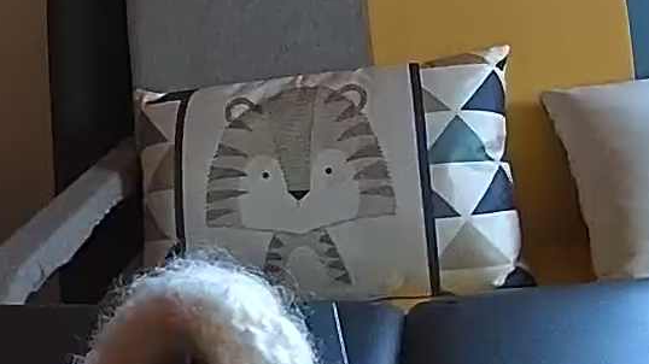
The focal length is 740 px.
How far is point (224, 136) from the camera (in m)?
0.978
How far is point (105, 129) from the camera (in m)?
1.188
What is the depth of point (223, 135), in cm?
97.9
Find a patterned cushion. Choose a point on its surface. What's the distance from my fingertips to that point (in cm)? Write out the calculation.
Where the fingertips would meet: at (272, 328), depth ≈ 12.9 cm
Patterned cushion: at (364, 183), depth ≈ 91.0 cm
Forward = object depth - fingertip depth = 91.0 - 12.9 = 78.1 cm
Right of the fingertips ≈ 12.1 cm
Down from the fingertips ≈ 3.7 cm
Distance = √(forward² + right² + down²) = √(78.1² + 12.1² + 3.7²) = 79.1 cm
